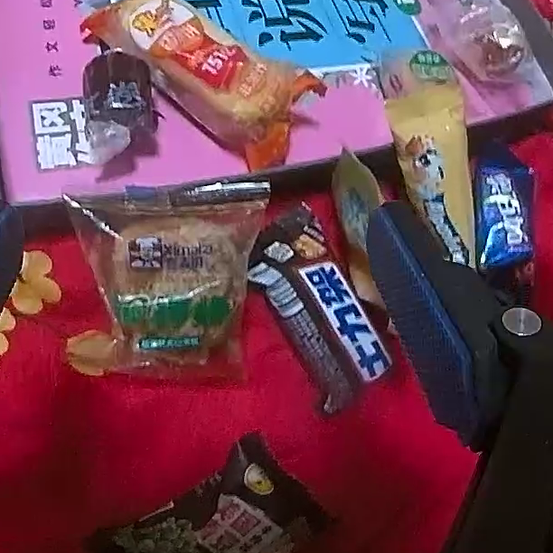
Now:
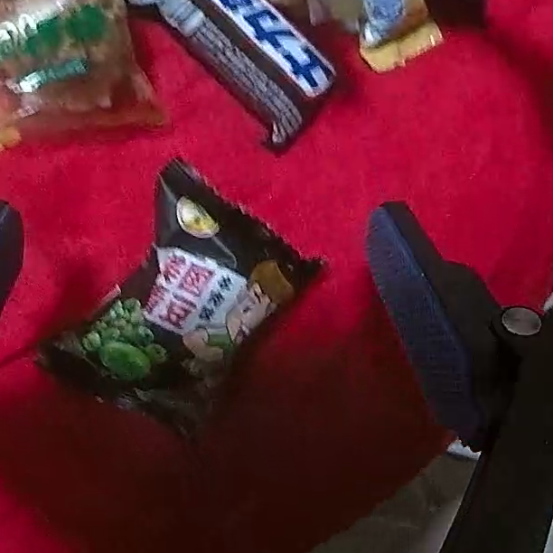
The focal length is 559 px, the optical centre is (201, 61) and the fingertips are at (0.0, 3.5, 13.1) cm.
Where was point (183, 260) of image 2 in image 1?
[239, 506]
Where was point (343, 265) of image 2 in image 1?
[351, 516]
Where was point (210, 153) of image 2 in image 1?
[273, 412]
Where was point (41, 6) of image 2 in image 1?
[176, 288]
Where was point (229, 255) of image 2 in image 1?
[275, 511]
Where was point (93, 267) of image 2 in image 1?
[156, 482]
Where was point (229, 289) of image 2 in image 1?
[268, 534]
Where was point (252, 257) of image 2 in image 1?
[291, 513]
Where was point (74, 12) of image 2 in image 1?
[204, 299]
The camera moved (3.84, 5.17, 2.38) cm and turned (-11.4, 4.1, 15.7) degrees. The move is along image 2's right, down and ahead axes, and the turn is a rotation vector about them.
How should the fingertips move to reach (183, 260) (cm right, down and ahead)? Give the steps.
Same point in image 1: (239, 506)
Lens distortion: too large to triangulate
Estimated depth ≈ 13.2 cm
Right of the camera ≈ -0.4 cm
Down from the camera ≈ 4.9 cm
From the fingertips = (right, down, depth) - fingertips = (-0.4, 4.9, 13.2) - (0.0, 3.5, 13.1) = (-0.4, 1.4, 0.1) cm
Between the fingers? maybe
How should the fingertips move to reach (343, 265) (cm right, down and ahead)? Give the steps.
Same point in image 1: (351, 516)
Lens distortion: too large to triangulate
Estimated depth ≈ 15.7 cm
Right of the camera ≈ 4.3 cm
Down from the camera ≈ 6.2 cm
From the fingertips = (right, down, depth) - fingertips = (4.3, 6.2, 15.7) - (0.0, 3.5, 13.1) = (4.3, 2.7, 2.6) cm
Between the fingers? no
